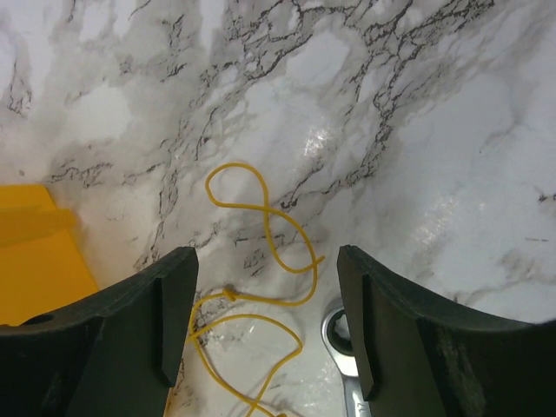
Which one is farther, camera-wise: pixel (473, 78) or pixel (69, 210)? Pixel (69, 210)
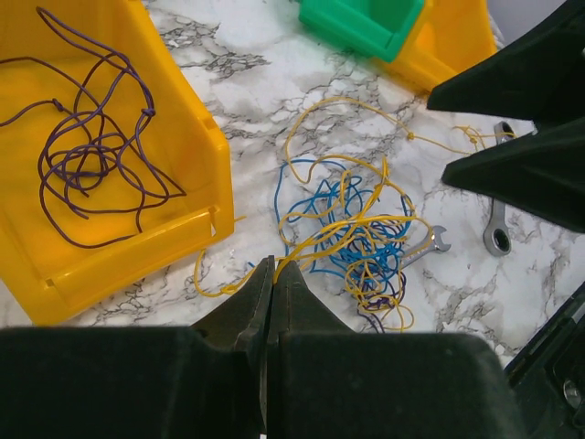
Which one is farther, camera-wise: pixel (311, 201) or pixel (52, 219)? Pixel (311, 201)
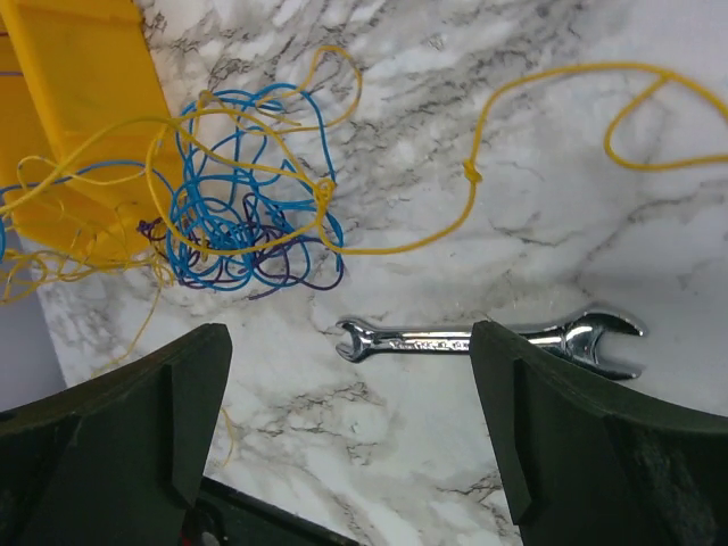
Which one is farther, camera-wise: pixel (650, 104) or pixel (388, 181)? Pixel (388, 181)
